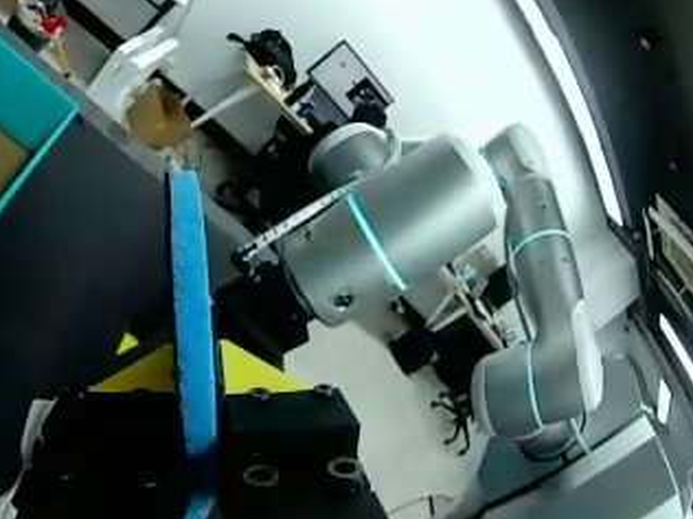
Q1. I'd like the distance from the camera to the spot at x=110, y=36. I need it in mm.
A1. The camera is 2597mm from the spot at x=110, y=36.

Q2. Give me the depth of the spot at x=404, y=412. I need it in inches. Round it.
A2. 139in or so.

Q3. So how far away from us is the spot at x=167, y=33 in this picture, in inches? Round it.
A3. Maybe 104in.

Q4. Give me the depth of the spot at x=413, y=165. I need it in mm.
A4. 379mm, roughly.

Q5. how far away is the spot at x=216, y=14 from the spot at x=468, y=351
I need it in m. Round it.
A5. It comes to 3.78m.

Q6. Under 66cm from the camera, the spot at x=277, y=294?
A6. yep

